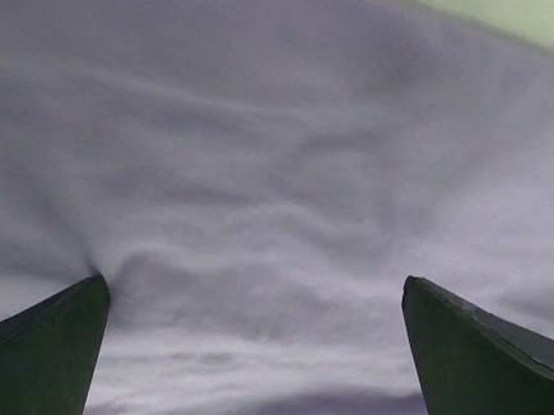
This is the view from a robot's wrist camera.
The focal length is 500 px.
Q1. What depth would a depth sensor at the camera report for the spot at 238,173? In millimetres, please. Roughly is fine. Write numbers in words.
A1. one hundred twenty-nine millimetres

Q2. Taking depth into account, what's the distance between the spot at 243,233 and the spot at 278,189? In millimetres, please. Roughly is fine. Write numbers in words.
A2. eighteen millimetres

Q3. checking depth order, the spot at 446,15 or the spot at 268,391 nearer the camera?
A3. the spot at 446,15

